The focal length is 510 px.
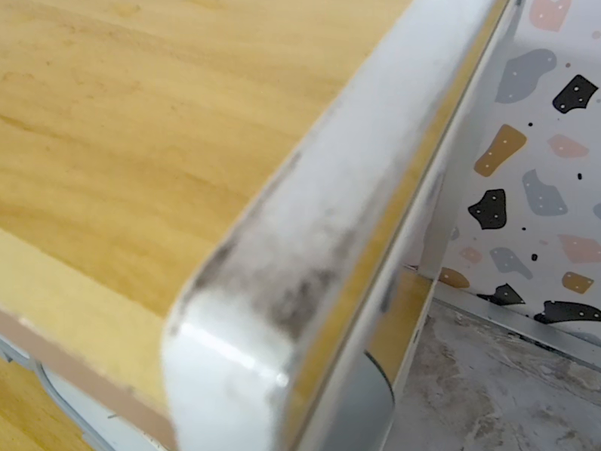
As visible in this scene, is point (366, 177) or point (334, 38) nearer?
point (366, 177)

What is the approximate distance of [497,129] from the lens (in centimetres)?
42.7

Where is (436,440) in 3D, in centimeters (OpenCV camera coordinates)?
(10.1, 15.3, 41.0)

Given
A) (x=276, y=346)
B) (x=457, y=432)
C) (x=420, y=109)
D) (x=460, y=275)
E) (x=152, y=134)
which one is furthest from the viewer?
(x=460, y=275)

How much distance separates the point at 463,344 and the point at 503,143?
0.166 m

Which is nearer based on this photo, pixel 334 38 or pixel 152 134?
pixel 152 134

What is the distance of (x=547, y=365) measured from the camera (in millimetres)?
463

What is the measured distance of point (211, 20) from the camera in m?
0.136

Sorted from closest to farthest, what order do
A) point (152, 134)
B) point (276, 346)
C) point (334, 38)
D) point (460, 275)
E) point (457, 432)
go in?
point (276, 346) < point (152, 134) < point (334, 38) < point (457, 432) < point (460, 275)

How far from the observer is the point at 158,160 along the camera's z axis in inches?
3.77

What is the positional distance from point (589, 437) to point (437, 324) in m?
0.132

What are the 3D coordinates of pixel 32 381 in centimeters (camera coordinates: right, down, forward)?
(-13.6, 7.3, 24.5)

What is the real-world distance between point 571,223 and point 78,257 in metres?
0.449

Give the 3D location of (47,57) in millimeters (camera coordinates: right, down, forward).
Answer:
(-64, -40, 120)

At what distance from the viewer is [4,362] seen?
0.250m

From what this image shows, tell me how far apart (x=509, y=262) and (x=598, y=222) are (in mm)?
83

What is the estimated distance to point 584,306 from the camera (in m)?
0.488

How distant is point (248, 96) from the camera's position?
0.367 feet

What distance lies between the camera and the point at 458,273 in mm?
531

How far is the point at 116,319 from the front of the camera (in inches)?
2.83

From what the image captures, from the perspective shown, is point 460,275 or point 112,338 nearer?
point 112,338

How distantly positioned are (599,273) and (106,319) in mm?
481

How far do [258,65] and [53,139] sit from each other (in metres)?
0.050
